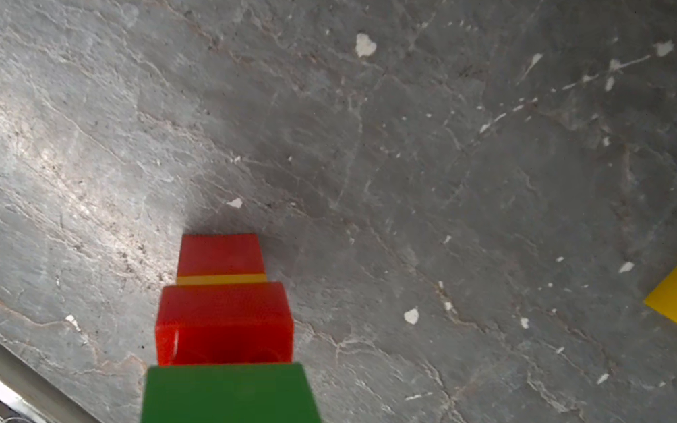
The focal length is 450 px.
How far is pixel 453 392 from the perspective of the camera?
0.798 feet

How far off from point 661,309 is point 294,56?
0.655 feet

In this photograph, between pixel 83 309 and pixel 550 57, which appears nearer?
pixel 83 309

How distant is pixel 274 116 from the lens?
0.180 metres

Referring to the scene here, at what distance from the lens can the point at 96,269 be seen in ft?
0.581

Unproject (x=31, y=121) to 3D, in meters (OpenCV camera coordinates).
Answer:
(-0.116, -0.033, 0.156)

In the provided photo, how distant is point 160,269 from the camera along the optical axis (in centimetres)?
18.5

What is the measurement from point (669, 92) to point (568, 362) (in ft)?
0.387

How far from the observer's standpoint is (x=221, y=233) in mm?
188

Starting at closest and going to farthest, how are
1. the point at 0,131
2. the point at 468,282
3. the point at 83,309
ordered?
the point at 0,131, the point at 83,309, the point at 468,282

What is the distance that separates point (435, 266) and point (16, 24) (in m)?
0.189

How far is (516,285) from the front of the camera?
0.231 m

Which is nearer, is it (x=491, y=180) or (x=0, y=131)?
(x=0, y=131)

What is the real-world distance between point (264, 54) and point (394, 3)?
48 mm

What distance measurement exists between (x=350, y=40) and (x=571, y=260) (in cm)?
13.8

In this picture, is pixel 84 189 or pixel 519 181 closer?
pixel 84 189

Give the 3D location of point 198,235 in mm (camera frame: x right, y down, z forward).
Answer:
(-59, 9, 183)

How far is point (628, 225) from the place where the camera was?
0.772ft

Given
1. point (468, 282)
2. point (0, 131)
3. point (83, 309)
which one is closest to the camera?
point (0, 131)

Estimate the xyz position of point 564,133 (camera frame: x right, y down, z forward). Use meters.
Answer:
(0.085, -0.027, 0.213)

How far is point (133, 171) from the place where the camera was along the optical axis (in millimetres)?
171

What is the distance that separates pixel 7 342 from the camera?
6.88 inches

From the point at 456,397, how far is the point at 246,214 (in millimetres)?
144
